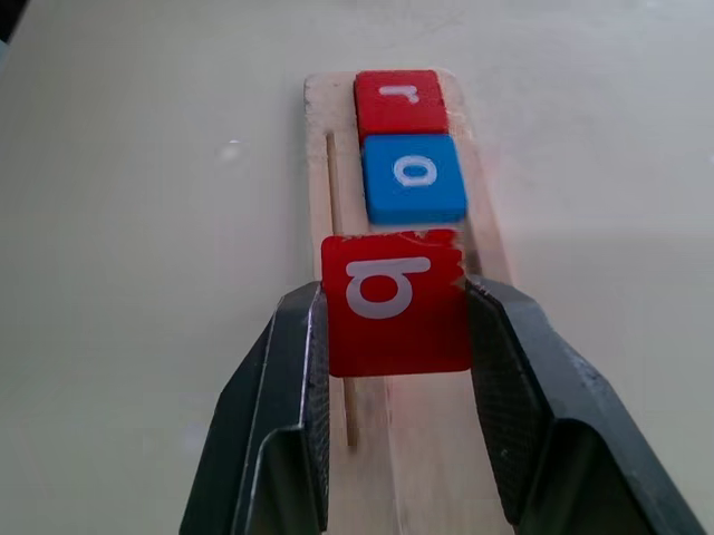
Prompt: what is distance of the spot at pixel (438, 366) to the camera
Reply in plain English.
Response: From the lens, the spot at pixel (438, 366) is about 92 mm away.

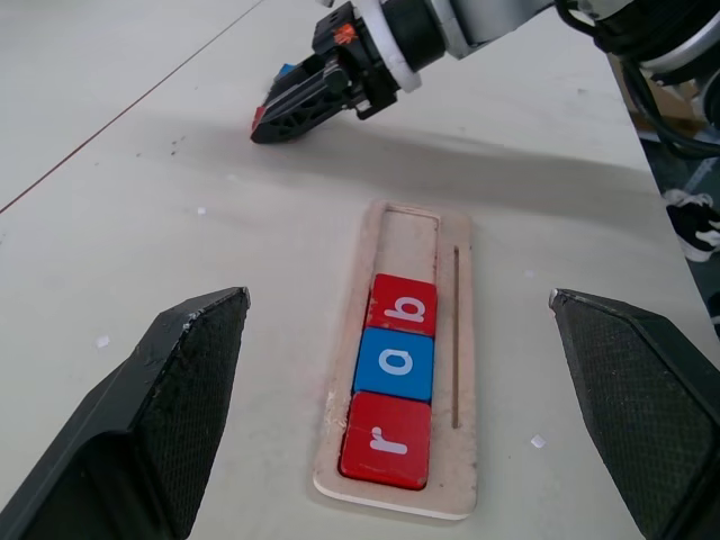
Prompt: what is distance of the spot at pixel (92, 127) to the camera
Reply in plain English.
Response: From the lens, the spot at pixel (92, 127) is about 292 mm away.

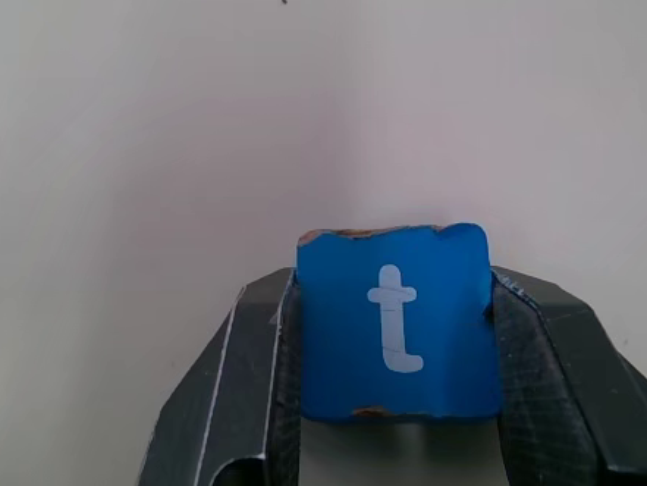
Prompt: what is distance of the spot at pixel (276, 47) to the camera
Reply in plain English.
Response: From the lens, the spot at pixel (276, 47) is about 131 mm away.

